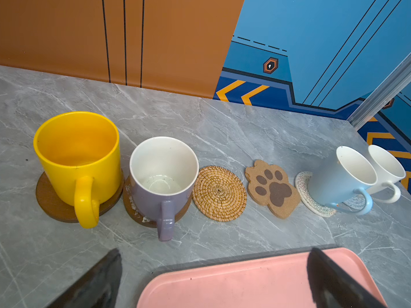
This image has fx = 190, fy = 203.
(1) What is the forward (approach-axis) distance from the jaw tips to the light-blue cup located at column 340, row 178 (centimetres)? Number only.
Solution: 22.7
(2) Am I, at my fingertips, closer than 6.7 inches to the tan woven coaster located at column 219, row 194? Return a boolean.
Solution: false
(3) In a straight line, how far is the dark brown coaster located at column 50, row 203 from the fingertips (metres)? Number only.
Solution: 0.274
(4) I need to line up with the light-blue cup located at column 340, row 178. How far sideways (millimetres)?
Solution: 230 right
